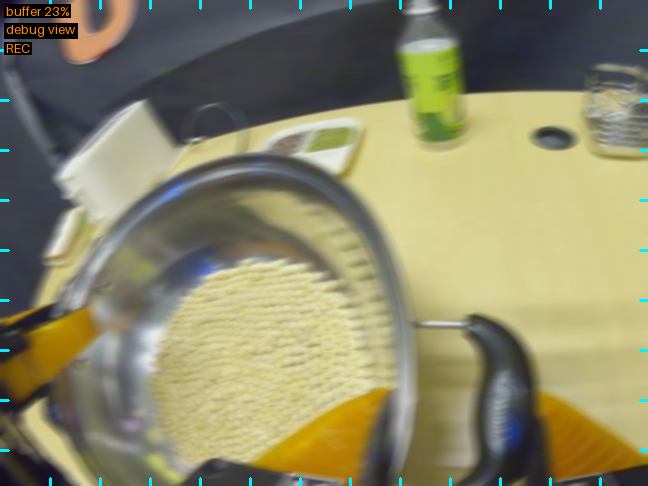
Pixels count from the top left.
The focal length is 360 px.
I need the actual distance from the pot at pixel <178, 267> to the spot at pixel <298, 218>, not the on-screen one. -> about 120 millimetres
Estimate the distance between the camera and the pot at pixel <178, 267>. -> about 262 millimetres
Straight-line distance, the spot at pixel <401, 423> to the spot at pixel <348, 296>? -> about 106 millimetres
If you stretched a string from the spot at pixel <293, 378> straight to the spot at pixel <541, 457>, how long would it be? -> about 147 millimetres
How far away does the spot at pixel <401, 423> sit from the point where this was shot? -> about 100 millimetres
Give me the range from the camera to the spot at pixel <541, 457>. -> about 65 millimetres
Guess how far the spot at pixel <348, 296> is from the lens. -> about 201 millimetres
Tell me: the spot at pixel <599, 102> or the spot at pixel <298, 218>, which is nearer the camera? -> the spot at pixel <298, 218>
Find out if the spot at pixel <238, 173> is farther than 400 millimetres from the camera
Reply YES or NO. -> NO
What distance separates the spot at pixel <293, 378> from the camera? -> about 190 millimetres
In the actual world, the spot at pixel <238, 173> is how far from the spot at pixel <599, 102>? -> about 413 millimetres
